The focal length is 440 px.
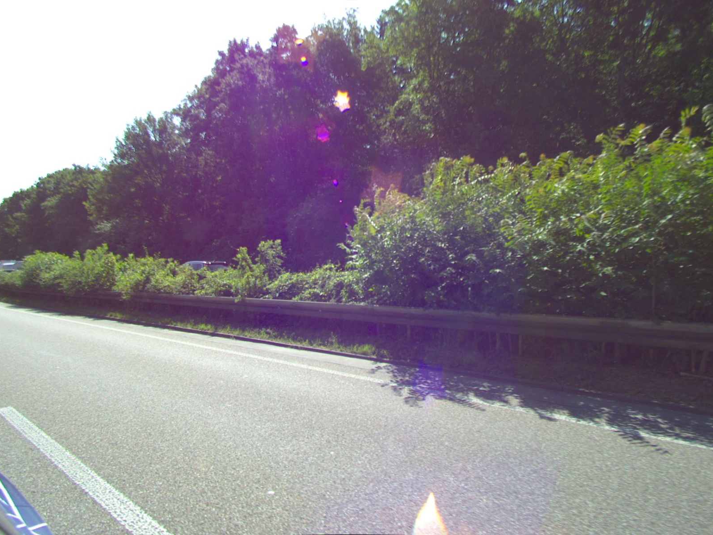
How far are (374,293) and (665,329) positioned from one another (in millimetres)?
4753

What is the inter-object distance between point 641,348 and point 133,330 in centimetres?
1120

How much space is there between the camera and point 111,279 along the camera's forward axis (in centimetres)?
1637

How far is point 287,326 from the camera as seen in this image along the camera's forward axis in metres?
10.4

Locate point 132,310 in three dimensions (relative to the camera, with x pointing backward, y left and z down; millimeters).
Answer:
(-15316, 7727, 1461)

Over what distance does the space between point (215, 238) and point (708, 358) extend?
145 feet

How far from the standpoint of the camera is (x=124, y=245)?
58.9m

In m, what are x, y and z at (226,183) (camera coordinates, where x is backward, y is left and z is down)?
(-43.64, 12.79, -8.03)

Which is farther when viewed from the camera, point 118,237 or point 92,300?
point 118,237

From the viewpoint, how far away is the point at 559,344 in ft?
21.5

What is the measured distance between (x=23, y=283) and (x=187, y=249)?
2344 centimetres

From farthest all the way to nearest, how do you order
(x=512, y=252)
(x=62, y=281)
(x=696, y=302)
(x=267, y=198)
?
(x=267, y=198) → (x=62, y=281) → (x=512, y=252) → (x=696, y=302)

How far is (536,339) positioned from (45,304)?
73.7ft

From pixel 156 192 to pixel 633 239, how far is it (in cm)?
4575

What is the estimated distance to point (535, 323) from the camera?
20.3ft

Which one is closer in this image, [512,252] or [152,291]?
[512,252]

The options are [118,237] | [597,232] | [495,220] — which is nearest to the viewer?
[597,232]

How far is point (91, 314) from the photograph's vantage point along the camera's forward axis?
16.1m

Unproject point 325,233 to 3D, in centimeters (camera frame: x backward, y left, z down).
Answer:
(-3232, 229, -241)

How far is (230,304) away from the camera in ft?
36.6

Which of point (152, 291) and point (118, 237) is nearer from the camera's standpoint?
point (152, 291)

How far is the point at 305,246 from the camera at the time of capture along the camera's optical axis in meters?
33.4

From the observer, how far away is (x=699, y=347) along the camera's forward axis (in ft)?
16.5
